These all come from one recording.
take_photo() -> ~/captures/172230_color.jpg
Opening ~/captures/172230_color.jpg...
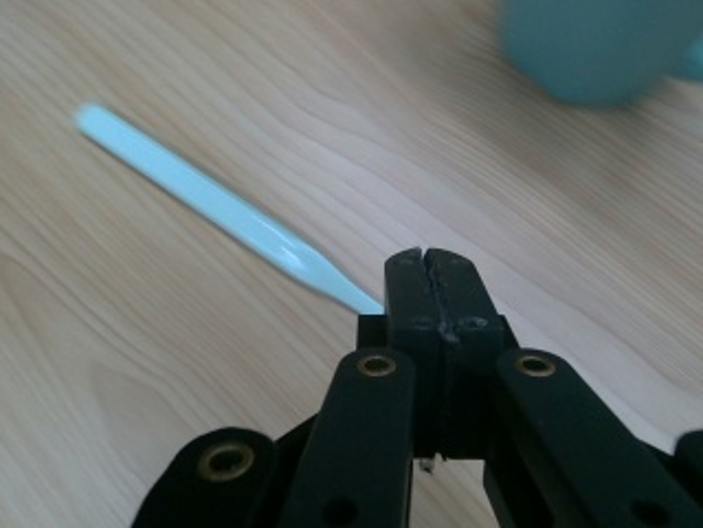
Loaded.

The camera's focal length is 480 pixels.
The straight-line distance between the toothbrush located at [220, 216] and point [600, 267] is 0.134 m.
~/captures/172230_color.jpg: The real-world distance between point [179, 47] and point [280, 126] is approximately 0.058 m.
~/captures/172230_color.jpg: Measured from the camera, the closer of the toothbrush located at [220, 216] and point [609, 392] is point [609, 392].
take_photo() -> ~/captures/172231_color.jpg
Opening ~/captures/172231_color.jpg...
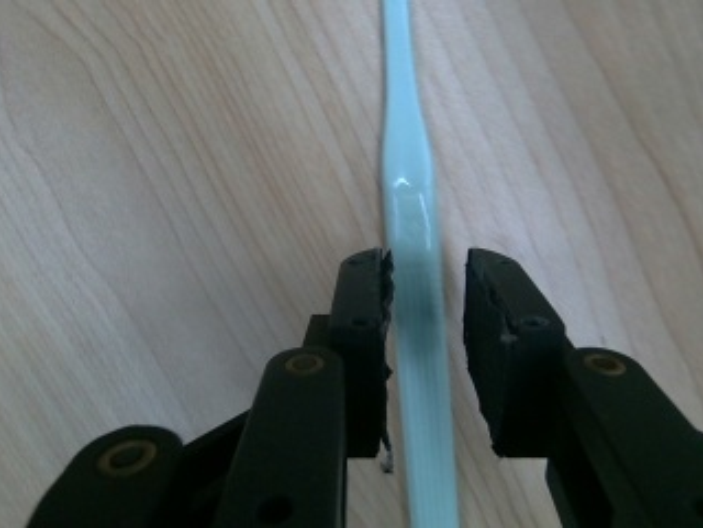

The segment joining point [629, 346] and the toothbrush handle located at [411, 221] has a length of 0.068 m.
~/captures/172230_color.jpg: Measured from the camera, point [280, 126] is 0.185 m away.
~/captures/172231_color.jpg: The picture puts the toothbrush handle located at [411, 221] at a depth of 0.112 m.
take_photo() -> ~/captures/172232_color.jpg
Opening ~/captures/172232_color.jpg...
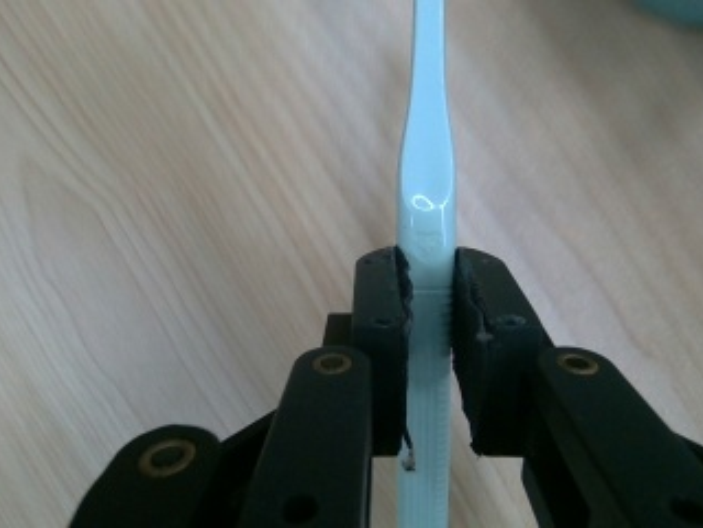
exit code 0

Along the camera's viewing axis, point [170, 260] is 0.144 m out.
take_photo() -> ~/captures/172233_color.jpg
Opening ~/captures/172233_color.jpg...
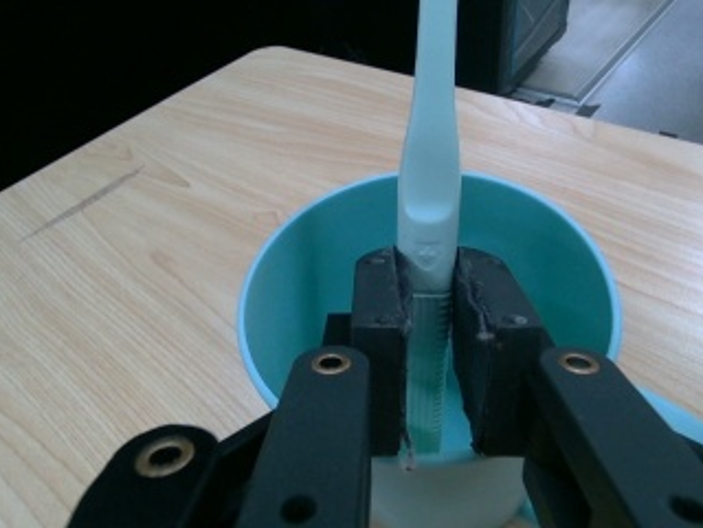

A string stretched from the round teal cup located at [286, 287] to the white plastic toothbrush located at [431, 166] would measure 0.063 m.
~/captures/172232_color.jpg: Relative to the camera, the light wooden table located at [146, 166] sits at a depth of 0.145 m.
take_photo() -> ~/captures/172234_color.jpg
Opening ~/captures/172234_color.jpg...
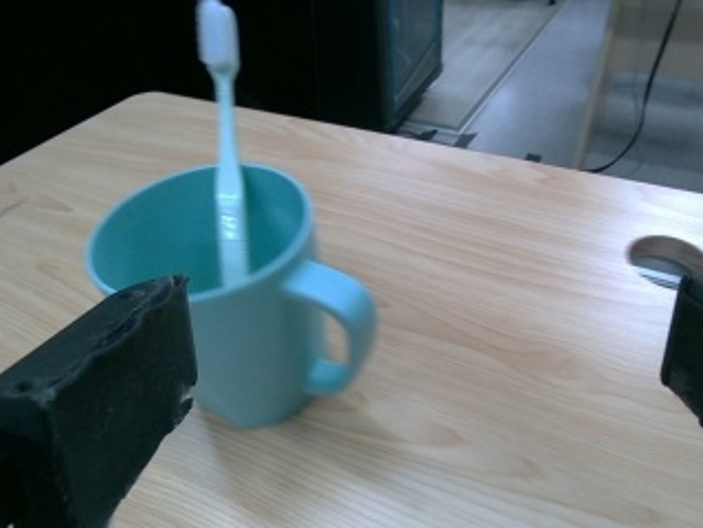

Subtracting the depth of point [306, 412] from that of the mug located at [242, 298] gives -0.067 m.
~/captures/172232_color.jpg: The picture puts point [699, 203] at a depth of 0.138 m.
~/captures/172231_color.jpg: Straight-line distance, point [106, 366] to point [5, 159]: 0.054 m.
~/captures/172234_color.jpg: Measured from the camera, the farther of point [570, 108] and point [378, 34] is point [570, 108].
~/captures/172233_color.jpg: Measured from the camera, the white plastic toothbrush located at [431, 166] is 0.091 m away.
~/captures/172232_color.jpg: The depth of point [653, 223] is 0.138 m.
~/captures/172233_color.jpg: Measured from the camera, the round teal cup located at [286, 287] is 0.138 m away.
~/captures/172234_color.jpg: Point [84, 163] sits 0.451 m from the camera.
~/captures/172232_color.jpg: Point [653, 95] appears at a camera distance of 0.139 m.
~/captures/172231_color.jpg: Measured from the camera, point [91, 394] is 0.124 m away.
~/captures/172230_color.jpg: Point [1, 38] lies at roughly 0.210 m from the camera.
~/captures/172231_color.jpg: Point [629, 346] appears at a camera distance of 0.121 m.
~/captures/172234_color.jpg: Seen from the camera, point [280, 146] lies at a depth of 0.440 m.
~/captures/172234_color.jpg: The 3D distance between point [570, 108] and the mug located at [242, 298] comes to 1.962 m.
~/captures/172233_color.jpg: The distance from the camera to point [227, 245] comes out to 0.285 m.
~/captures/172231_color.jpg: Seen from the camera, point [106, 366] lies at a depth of 0.123 m.
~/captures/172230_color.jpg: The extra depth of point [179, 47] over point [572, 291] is 0.044 m.
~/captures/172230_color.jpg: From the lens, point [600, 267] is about 0.157 m away.
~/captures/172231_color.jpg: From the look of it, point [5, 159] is 0.117 m from the camera.
